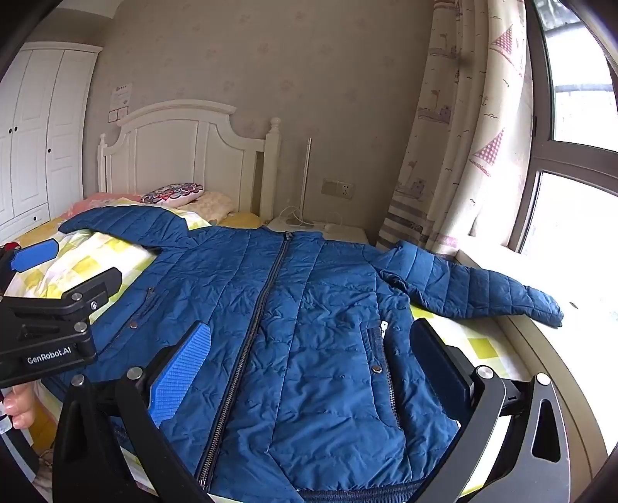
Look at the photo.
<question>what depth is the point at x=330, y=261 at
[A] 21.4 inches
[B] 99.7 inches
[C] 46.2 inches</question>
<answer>[A]</answer>
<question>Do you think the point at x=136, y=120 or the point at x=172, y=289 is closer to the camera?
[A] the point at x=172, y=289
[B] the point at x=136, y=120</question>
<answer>[A]</answer>
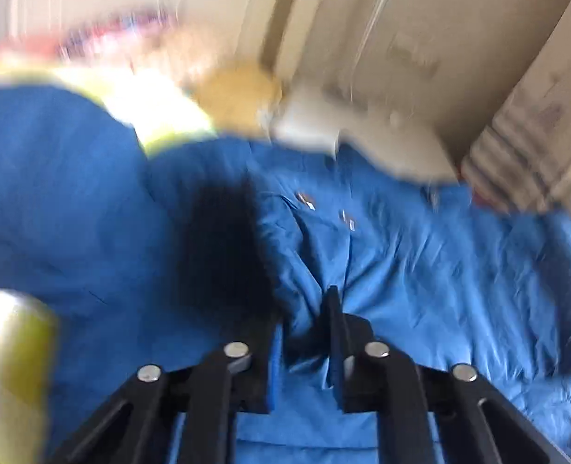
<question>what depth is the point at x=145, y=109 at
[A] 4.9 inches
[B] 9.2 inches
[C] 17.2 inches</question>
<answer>[B]</answer>
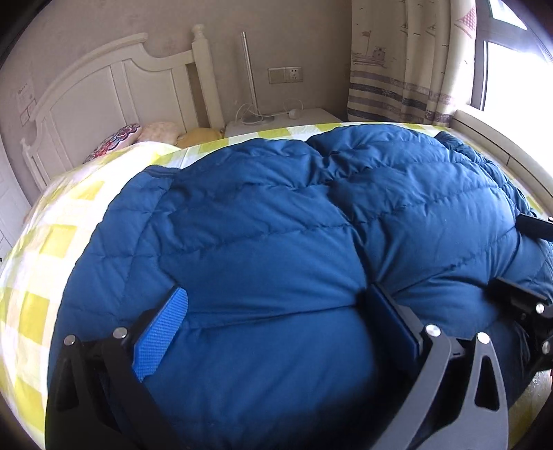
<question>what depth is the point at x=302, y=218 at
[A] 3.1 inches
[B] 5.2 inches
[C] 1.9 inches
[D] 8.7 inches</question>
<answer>[B]</answer>
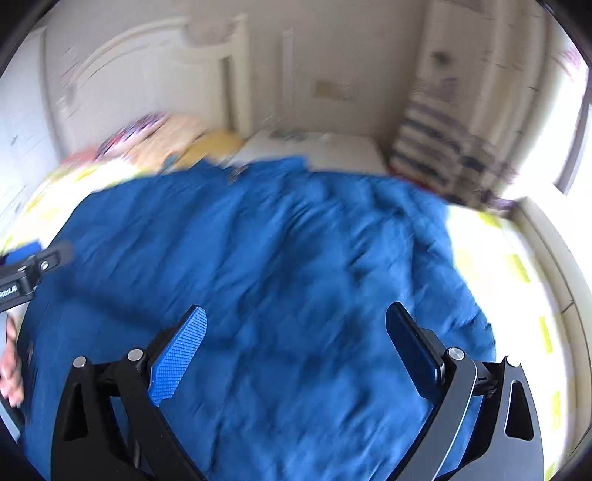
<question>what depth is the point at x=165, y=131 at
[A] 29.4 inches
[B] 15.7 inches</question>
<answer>[A]</answer>
